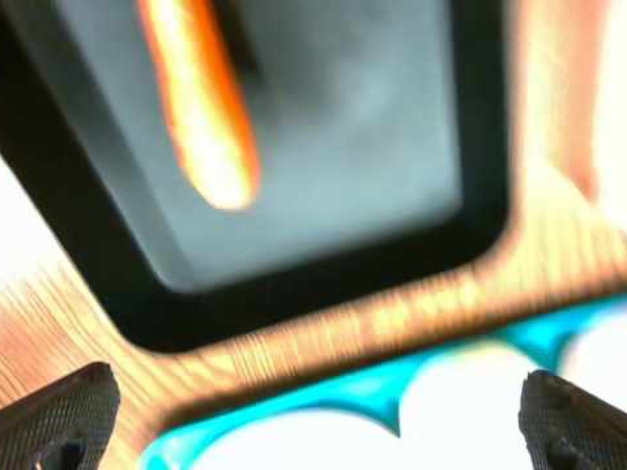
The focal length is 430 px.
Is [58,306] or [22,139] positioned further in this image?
[58,306]

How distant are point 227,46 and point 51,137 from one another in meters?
0.085

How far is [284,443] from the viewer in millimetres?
289

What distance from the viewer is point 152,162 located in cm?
20.1

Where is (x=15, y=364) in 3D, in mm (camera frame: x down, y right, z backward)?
(74, -170, -242)

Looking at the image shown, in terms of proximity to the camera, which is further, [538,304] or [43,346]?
[538,304]

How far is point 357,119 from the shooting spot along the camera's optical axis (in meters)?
0.205

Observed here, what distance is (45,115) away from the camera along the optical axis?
0.587 feet

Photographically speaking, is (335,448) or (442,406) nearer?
(442,406)

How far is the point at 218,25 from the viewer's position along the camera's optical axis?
176 mm

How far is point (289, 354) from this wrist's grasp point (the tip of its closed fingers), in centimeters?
18.1

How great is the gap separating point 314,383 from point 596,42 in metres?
0.251

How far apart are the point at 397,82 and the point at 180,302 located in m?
0.159

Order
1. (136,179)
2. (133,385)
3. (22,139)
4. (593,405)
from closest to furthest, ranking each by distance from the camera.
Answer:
(593,405) → (22,139) → (136,179) → (133,385)

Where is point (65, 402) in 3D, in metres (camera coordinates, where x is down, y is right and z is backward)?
(0.030, -0.045, -0.077)

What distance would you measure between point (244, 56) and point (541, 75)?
146 millimetres

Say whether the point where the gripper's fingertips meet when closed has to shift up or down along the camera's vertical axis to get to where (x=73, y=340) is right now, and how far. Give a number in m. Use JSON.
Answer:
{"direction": "down", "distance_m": 0.025}

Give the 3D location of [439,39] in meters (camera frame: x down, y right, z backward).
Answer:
(-0.089, 0.058, -0.192)

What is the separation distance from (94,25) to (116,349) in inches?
6.74

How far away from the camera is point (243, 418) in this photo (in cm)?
27.9

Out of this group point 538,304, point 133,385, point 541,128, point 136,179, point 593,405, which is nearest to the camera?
point 593,405

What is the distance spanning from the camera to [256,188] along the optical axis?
21.4cm

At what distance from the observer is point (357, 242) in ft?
0.776

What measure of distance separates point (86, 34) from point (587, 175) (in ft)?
0.869

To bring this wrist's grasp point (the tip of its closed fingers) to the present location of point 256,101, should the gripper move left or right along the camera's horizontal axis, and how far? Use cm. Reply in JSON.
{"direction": "left", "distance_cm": 2.6}

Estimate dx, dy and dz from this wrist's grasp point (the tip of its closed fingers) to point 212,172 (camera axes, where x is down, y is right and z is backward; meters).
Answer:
(-0.060, -0.043, -0.084)

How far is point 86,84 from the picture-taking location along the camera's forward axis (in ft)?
0.594
